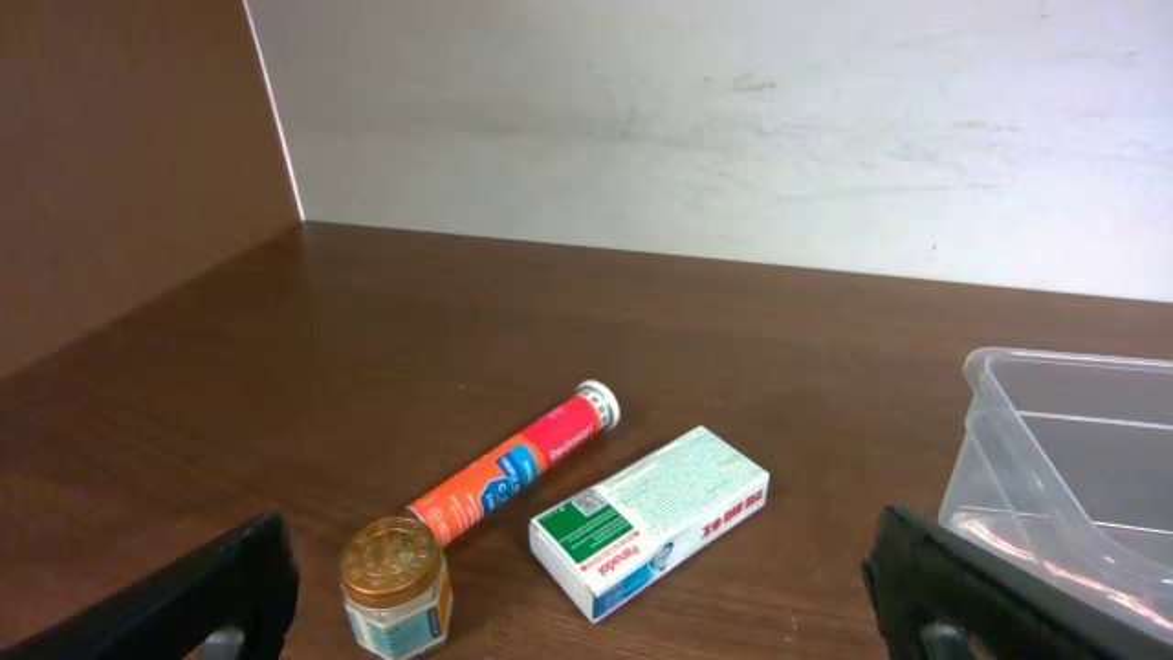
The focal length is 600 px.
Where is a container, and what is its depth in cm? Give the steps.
Position in the image: (479, 488)
Edge pixels: (504, 442), (531, 481)
Apparent size = sqrt((531 - 504)^2 + (481 - 442)^2) = 47 px
True size ≈ 2.6 cm
Distance = focal length * true size / apparent size = 600 * 2.6 / 47 = 33.2 cm
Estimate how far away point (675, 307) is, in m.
0.533
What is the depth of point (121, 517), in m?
0.328
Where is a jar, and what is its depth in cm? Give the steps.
Position in the image: (396, 587)
Edge pixels: (345, 601), (448, 575)
Apparent size = sqrt((448 - 345)^2 + (601 - 575)^2) = 106 px
True size ≈ 4.1 cm
Distance = focal length * true size / apparent size = 600 * 4.1 / 106 = 23.2 cm
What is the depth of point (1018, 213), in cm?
52.5
